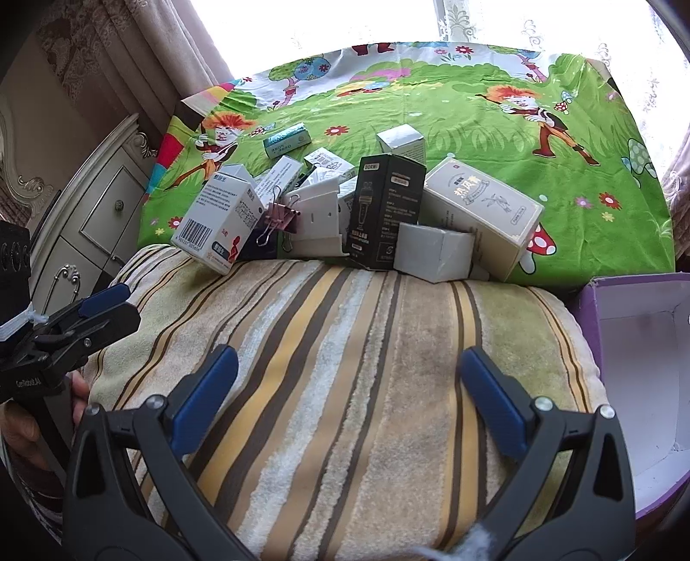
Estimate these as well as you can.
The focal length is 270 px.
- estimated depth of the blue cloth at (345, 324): no blue cloth visible
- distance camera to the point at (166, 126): 504 mm
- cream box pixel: (483, 211)
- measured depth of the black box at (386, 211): 185 mm
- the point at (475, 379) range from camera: 87 mm
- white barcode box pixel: (218, 218)
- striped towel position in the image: (345, 345)
